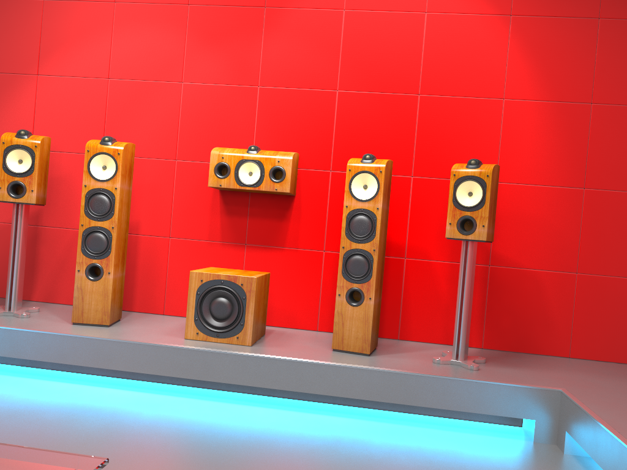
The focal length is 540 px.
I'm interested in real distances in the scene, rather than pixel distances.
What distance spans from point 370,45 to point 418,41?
0.29 m

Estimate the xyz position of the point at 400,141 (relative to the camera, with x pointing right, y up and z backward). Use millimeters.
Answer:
(529, 570, -3314)

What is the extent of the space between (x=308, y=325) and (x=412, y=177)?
1118mm

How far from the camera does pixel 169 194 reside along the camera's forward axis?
3.49m

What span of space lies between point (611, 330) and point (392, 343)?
1.27 metres

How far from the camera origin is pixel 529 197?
3.22 metres

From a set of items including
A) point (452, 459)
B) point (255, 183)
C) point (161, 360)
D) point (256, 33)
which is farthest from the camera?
point (256, 33)

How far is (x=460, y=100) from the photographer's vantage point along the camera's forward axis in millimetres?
3272

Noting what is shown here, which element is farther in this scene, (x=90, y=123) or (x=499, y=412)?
(x=90, y=123)

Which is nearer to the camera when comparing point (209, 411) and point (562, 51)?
point (209, 411)

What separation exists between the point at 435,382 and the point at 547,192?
142 centimetres

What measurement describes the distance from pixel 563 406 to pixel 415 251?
1217 millimetres

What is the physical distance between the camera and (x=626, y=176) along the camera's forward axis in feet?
10.4

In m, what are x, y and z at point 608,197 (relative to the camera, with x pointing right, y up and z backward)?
(1.72, 0.22, -3.17)

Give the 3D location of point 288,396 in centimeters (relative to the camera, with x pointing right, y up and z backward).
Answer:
(-13, -83, -280)

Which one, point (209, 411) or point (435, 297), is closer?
point (209, 411)

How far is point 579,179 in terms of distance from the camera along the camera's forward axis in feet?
10.5

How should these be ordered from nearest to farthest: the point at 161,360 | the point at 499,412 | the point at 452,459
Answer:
the point at 452,459, the point at 499,412, the point at 161,360

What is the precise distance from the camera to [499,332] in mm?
3242

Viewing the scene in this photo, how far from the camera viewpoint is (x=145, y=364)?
2.68 metres

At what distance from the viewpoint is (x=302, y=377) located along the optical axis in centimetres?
259

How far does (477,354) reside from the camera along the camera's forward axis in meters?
3.07

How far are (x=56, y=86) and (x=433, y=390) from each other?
3.02 m
